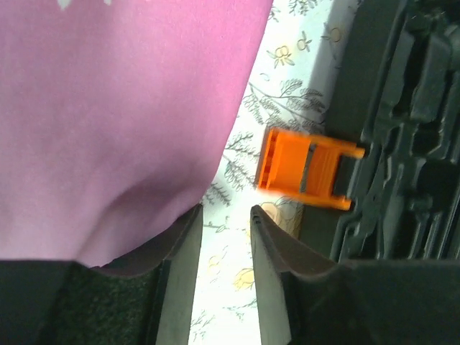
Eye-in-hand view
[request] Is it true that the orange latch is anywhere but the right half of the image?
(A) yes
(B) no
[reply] (B)
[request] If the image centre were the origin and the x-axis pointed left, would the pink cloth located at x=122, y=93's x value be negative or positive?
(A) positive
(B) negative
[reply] (A)
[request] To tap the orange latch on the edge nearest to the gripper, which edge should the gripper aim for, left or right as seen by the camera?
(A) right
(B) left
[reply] (B)
